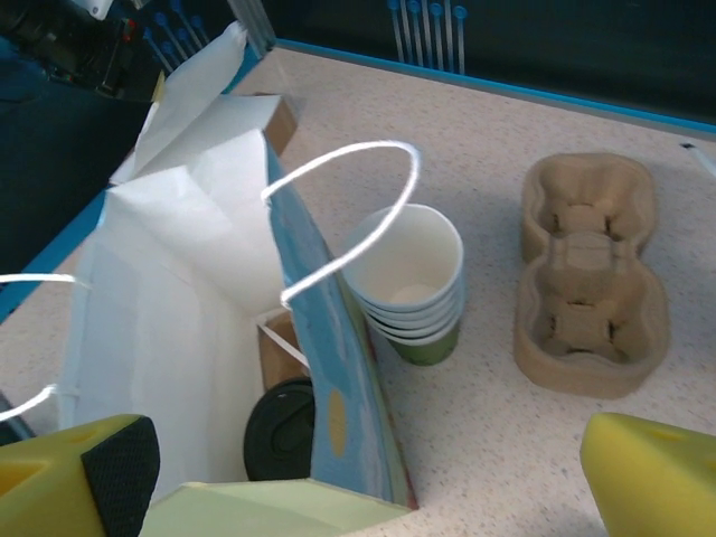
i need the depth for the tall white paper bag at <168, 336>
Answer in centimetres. It's 31.1 cm away.
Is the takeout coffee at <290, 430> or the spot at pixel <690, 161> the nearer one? The takeout coffee at <290, 430> is nearer the lens.
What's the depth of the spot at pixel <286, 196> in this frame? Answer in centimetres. Around 26.7 cm.
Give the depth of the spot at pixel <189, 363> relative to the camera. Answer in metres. 0.327 m.
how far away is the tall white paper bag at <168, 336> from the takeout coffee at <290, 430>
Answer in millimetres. Estimated: 109 mm.
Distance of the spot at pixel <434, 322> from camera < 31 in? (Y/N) Y
